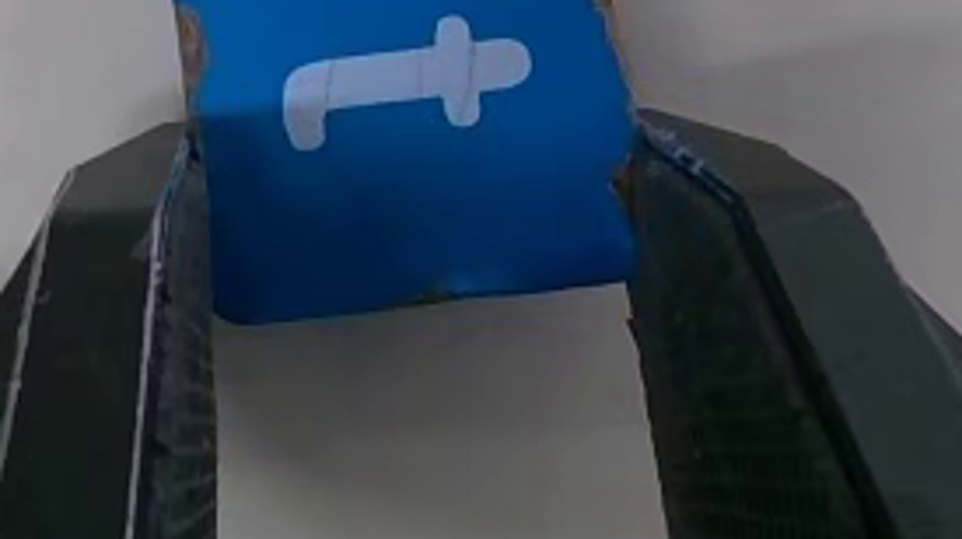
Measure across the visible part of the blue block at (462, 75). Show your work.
Physical span ≈ 3.0 cm
Endpoints: (190, 107), (617, 57)
Span in the image = √((617 - 190)² + (107 - 57)²) = 430 px
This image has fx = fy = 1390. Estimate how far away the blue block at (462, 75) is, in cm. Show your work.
Distance = focal length × physical span / span in the image = 1390 × 3.0 / 430 = 9.7 cm
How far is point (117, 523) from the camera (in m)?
0.062
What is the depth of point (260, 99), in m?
0.096
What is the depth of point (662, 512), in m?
0.096
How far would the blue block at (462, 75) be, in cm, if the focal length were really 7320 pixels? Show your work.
Distance = focal length × physical span / span in the image = 7320 × 3.0 / 430 = 51.1 cm
